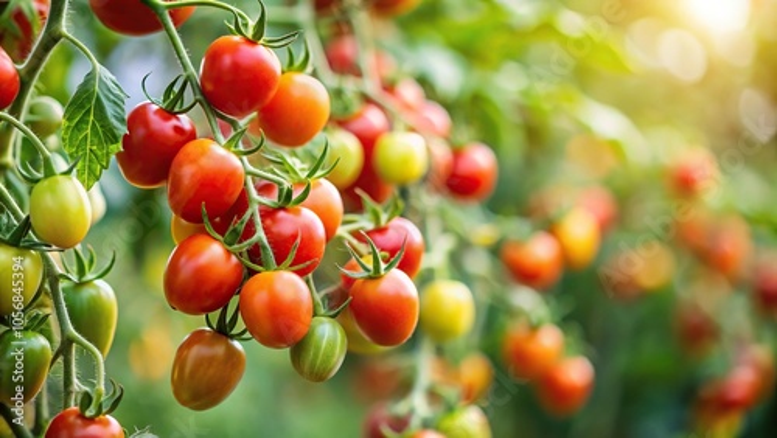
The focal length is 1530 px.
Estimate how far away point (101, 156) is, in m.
0.566
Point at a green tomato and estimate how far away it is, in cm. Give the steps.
Position in the image: (92, 311)
Edge pixels: (80, 283), (109, 350)
Size in pixels = √((109 - 80)² + (350 - 283)²) = 73 px
Physical size ≈ 2.7 cm
Depth = focal length × physical size / size in pixels = 1530 × 2.7 / 73 = 56.6 cm
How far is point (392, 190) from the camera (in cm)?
75.6
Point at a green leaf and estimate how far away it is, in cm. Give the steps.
Position in the image: (95, 125)
Edge pixels: (86, 187), (103, 67)
Size in pixels = √((103 - 86)² + (187 - 67)²) = 121 px
Physical size ≈ 4.5 cm
Depth = focal length × physical size / size in pixels = 1530 × 4.5 / 121 = 56.9 cm
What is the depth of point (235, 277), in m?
0.557
